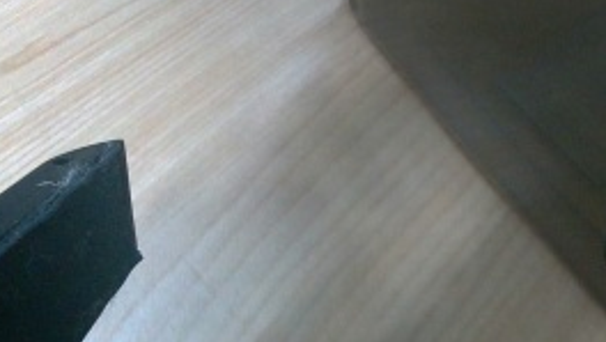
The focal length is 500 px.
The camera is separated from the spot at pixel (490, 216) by 15 centimeters.
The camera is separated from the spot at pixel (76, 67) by 19 centimeters.
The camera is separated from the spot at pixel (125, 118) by 17 centimeters.
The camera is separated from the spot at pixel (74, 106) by 18 centimeters.
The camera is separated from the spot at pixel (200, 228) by 15 centimeters.
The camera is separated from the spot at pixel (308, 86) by 18 centimeters.
